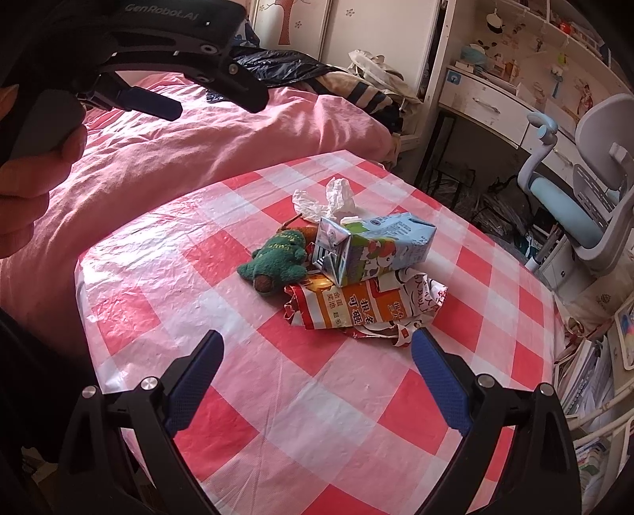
Compare the snack wrapper at x=367, y=308 with the surface at x=224, y=427: which one is closer to the camera?
the surface at x=224, y=427
Is the surface at x=160, y=285 or the surface at x=167, y=158 the nearer one?
the surface at x=160, y=285
Let me know the depth of the surface at x=281, y=244.
200mm
Estimate the real-world distance between the snack wrapper at x=367, y=308 and the surface at x=167, y=158.
321mm
